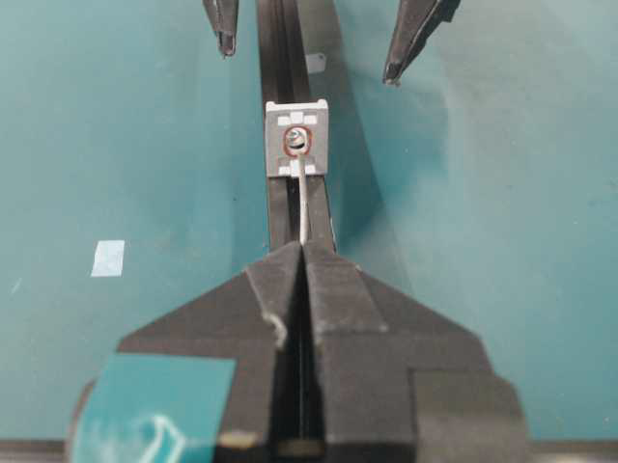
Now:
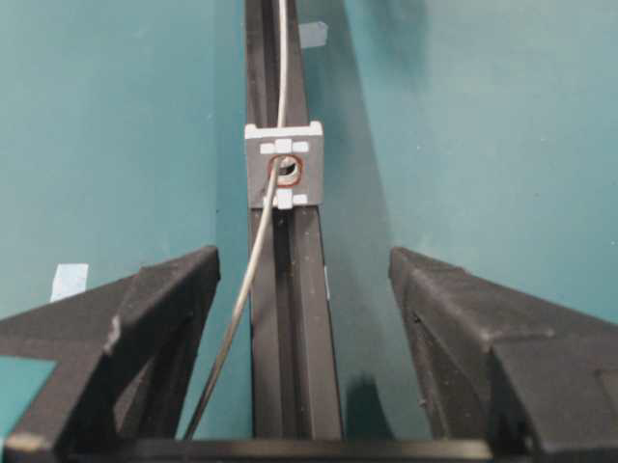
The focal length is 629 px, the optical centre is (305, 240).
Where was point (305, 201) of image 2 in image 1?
[313, 170]
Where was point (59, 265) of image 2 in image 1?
[99, 242]
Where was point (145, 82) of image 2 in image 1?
[168, 101]
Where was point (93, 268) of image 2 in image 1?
[128, 244]
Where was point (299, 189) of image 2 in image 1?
[309, 160]
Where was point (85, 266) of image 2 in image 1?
[122, 242]
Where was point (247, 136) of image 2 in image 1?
[268, 109]
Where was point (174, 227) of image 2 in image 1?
[197, 211]
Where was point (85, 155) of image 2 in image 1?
[118, 157]
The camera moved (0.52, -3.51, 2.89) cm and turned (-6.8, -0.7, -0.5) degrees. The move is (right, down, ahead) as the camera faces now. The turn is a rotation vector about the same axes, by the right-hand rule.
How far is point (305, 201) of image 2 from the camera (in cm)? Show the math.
In image 1: (313, 170)
Lens distortion: small
With the camera's turn undone = (313, 170) rotated by (6.8, 0.7, 0.5) degrees = (322, 93)
Shift in y = 93 - 201 = -108 px
Pixels from centre = 93 - 240 = -147 px
Depth = (focal length · move down - pixels from centre · move ahead) / shift = (629 · (-3.51) - (-147) · 2.89) / (-108) = (-2207.79 - (-424.83)) / (-108) = -1782.96 / (-108) = 16.5 cm
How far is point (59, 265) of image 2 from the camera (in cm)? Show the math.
In image 1: (99, 242)
Lens distortion: small
With the camera's turn undone = (99, 242) rotated by (6.8, 0.7, 0.5) degrees = (106, 165)
Shift in y = 165 - 265 = -100 px
Pixels from centre = 165 - 240 = -75 px
Depth = (focal length · move down - pixels from centre · move ahead) / shift = (629 · (-3.51) - (-75) · 2.89) / (-100) = (-2207.79 - (-216.75)) / (-100) = -1991.04 / (-100) = 19.9 cm
